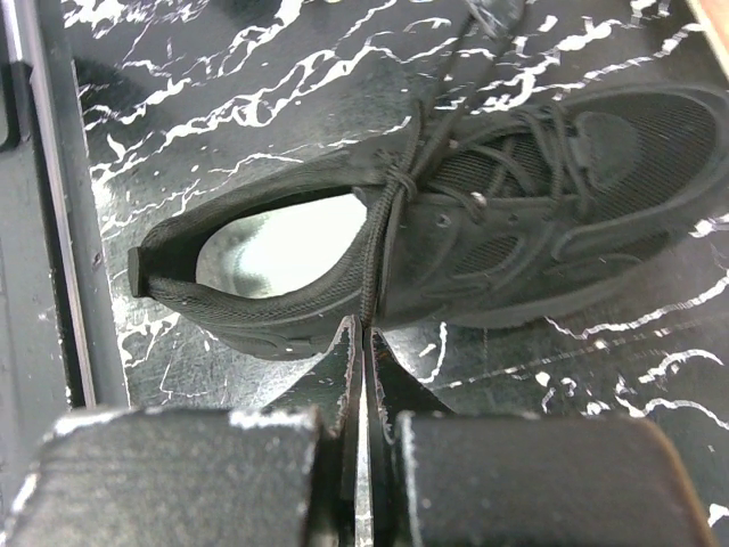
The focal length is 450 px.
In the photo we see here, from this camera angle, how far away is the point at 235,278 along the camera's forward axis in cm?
23.1

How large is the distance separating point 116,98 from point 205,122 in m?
0.079

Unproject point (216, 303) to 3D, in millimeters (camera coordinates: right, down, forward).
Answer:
(-61, 10, 179)

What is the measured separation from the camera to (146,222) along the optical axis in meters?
0.308

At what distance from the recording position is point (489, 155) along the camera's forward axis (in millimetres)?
171

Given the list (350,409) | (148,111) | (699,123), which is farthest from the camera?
(148,111)

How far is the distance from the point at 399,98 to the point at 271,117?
8.6 cm

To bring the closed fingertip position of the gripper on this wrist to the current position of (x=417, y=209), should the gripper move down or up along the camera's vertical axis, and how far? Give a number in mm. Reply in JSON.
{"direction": "up", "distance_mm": 44}

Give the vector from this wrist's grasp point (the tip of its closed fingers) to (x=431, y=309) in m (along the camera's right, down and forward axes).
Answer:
(0.029, -0.006, 0.045)

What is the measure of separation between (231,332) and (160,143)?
185 mm

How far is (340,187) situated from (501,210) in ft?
0.208

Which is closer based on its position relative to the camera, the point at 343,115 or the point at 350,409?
the point at 350,409

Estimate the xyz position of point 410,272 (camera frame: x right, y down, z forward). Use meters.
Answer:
(0.016, -0.002, 0.175)

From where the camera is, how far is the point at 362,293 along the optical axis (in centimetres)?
17.1

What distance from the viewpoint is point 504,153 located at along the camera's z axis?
0.174 meters

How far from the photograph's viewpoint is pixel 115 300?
30.6cm

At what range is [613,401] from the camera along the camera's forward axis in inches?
9.31

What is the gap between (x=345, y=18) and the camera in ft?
0.968

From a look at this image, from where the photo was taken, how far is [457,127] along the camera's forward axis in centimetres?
17.3

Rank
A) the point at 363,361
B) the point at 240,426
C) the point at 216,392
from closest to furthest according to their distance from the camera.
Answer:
the point at 240,426, the point at 363,361, the point at 216,392

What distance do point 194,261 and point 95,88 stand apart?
8.59 inches

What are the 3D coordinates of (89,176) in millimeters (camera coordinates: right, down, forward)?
(-205, -75, 323)

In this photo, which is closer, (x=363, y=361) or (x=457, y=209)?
(x=363, y=361)

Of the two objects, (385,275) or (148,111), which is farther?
(148,111)

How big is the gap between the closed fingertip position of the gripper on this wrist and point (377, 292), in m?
0.024

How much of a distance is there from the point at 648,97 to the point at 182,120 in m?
0.281

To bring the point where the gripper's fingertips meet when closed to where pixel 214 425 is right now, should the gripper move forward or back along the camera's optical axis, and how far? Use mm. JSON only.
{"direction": "back", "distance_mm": 115}
